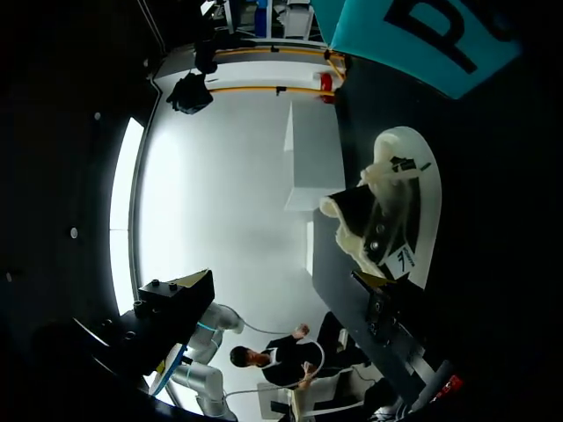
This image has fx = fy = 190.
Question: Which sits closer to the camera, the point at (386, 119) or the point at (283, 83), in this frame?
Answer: the point at (386, 119)

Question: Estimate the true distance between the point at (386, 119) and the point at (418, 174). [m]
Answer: 0.160 meters

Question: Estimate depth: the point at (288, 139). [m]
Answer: 0.743 meters

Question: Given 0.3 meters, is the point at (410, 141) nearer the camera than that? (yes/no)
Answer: yes

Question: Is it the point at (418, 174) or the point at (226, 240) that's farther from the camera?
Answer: the point at (226, 240)

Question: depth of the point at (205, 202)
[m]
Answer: 1.710 meters

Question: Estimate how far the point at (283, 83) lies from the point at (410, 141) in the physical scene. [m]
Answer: 2.366 meters

